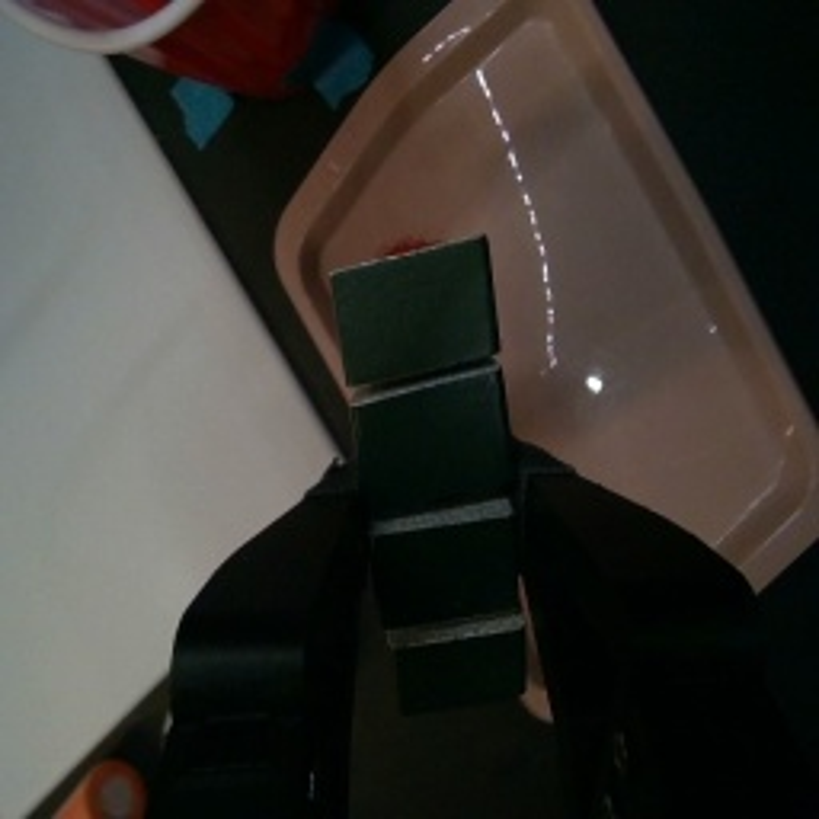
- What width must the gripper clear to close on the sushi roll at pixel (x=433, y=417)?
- 3.3 cm
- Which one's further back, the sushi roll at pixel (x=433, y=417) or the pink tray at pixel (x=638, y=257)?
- the pink tray
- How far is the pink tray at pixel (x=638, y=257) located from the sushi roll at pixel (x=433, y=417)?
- 15.6 cm
